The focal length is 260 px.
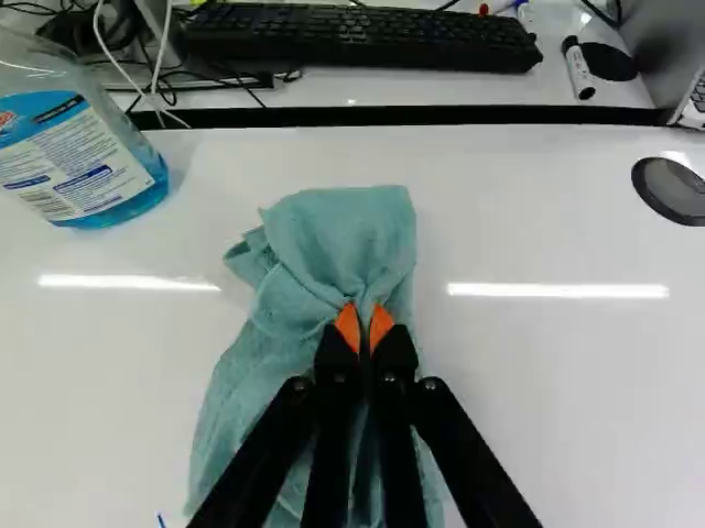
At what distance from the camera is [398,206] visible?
0.185 metres

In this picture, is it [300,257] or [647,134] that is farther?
[647,134]

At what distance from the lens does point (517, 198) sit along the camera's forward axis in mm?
261

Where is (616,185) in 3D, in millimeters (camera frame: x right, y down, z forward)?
(262, -91, 267)

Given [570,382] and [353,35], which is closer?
[570,382]

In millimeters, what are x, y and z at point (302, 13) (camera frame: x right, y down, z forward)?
(-80, -345, 343)

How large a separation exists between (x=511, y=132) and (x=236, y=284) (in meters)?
0.332

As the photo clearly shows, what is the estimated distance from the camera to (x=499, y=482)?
8.5 cm

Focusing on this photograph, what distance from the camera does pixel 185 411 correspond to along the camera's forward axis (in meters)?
0.183

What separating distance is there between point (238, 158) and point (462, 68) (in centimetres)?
29.7

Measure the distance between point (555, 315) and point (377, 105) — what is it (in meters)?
0.290

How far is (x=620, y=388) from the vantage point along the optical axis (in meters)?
0.190

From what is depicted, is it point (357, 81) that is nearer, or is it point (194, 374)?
point (194, 374)

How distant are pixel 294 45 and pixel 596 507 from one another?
510mm

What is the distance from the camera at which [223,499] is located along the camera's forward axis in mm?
81

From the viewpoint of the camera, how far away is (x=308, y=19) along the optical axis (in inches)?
13.22

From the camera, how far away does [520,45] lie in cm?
31.6
